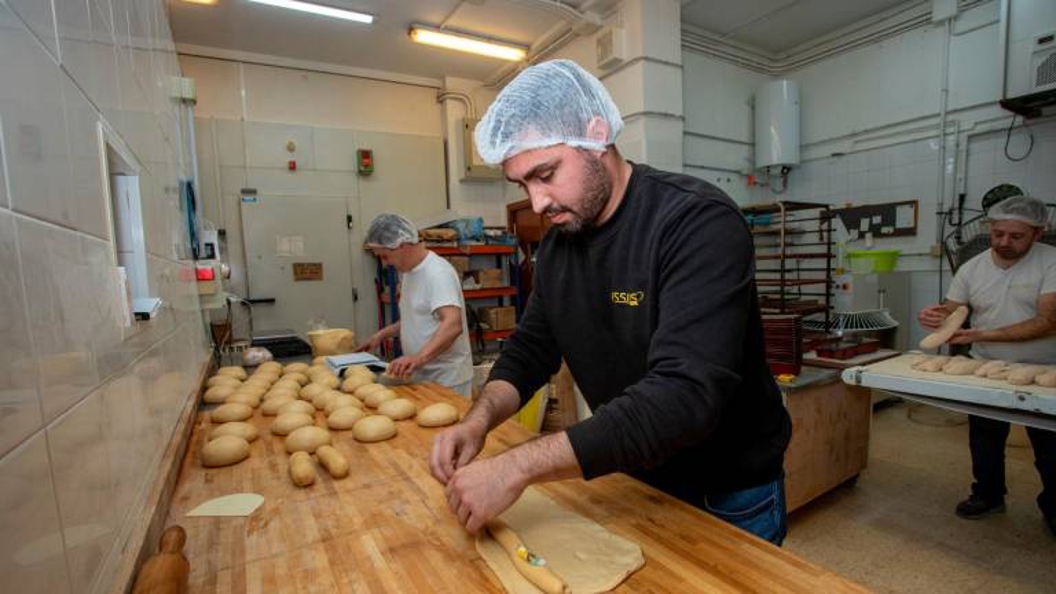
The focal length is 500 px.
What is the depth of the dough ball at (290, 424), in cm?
147.6
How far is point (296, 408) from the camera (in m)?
1.611
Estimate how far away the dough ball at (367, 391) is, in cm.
181.6
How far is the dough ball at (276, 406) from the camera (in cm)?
168.5
